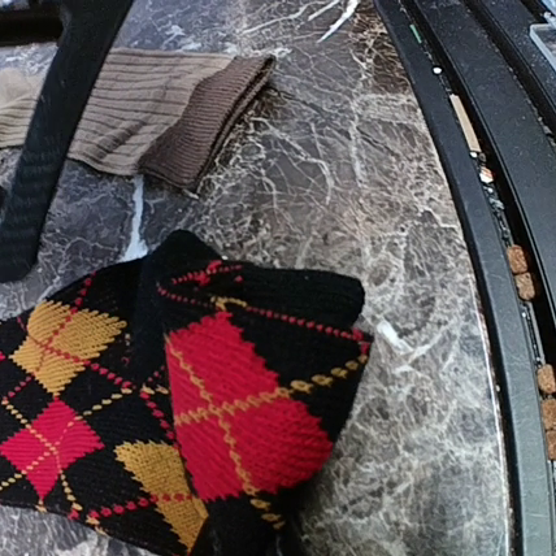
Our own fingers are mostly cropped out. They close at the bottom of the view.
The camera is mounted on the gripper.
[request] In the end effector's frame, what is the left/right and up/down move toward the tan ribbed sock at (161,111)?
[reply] left by 37 millimeters, then up by 95 millimeters
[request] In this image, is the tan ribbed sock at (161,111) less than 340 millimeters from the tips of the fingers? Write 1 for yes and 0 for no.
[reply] 1
